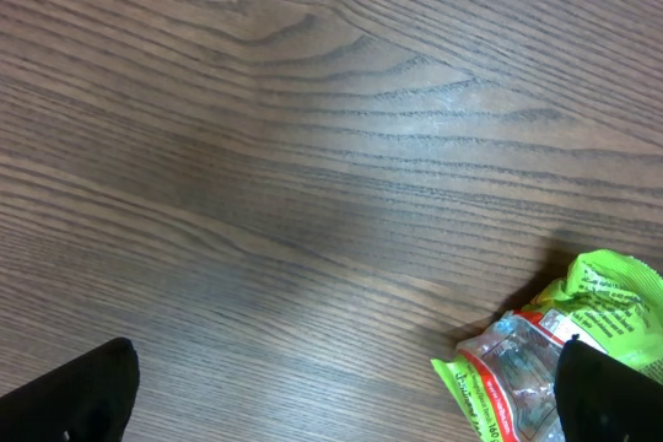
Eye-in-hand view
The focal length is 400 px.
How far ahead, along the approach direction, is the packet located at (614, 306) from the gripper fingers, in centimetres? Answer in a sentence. That'd be 10.0 cm.
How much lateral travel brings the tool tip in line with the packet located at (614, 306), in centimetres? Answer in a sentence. My estimate is 14.7 cm right.
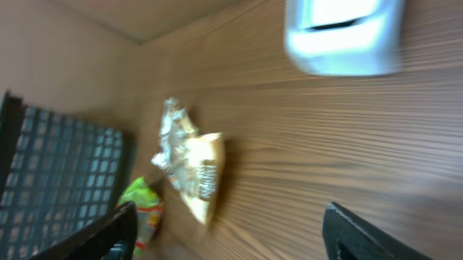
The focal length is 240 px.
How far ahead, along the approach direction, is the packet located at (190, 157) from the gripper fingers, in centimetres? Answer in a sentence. That'd be 25.6 cm.
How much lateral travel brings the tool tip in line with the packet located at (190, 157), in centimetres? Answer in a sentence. My estimate is 6.5 cm left.
